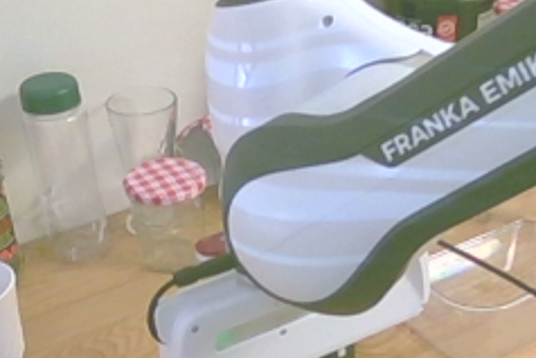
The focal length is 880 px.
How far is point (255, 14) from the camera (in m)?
0.46
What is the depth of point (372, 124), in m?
0.36
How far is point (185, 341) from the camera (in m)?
0.55
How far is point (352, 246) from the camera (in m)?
0.38
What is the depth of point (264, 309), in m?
0.57
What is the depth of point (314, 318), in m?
0.59
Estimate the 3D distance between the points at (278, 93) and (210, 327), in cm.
15.5
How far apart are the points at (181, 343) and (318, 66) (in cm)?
18.8
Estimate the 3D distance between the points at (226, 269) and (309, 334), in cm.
8.2
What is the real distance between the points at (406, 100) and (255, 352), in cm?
26.7
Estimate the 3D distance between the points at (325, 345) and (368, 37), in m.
0.23
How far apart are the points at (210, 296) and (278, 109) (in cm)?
13.1
